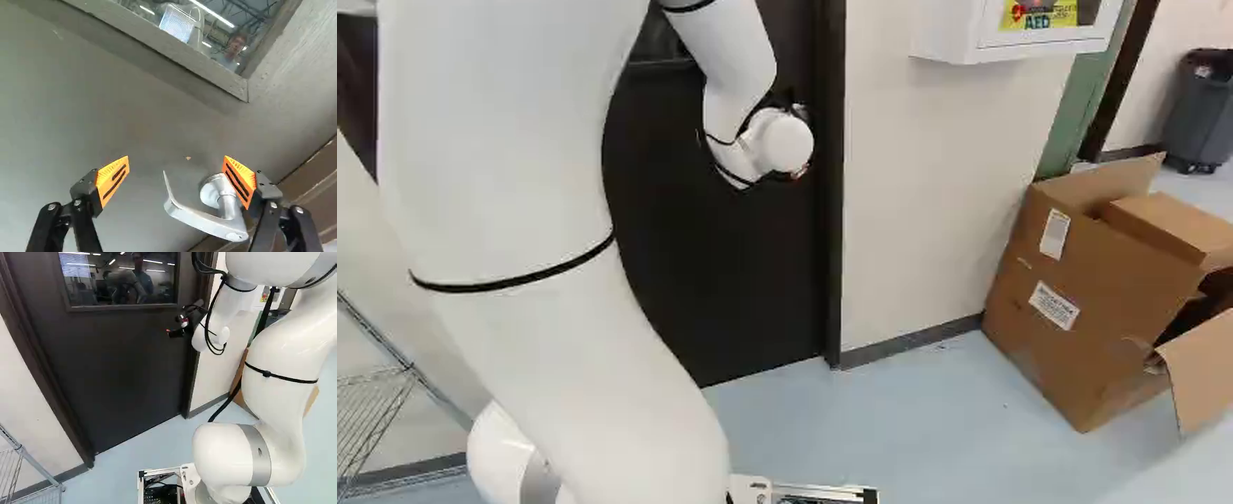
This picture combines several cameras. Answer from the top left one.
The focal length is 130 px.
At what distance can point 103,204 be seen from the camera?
12.6 centimetres

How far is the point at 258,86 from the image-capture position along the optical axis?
0.143 meters

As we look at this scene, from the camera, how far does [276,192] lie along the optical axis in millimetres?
110

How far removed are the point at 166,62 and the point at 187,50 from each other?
0.086 ft

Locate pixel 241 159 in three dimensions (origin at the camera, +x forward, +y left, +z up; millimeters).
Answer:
(186, -102, -42)

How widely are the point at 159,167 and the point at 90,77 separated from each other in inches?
6.11

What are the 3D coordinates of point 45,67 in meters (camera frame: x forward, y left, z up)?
(0.151, 0.158, 0.079)

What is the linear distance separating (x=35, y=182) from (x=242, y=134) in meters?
0.372

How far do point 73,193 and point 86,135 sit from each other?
0.099 meters

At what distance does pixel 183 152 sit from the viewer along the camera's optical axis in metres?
0.186

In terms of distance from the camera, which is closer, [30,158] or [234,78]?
[234,78]

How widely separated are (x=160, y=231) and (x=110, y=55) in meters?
0.335

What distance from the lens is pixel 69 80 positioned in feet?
0.508

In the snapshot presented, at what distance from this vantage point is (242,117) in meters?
0.162

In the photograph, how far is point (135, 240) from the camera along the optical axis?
29.1cm

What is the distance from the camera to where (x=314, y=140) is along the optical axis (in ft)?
0.541

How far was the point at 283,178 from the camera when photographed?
195 mm

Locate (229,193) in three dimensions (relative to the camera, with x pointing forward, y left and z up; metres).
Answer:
(0.202, -0.091, -0.102)

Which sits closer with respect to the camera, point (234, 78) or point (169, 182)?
point (234, 78)

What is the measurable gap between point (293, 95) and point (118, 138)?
0.760 ft

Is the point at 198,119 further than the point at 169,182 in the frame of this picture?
No
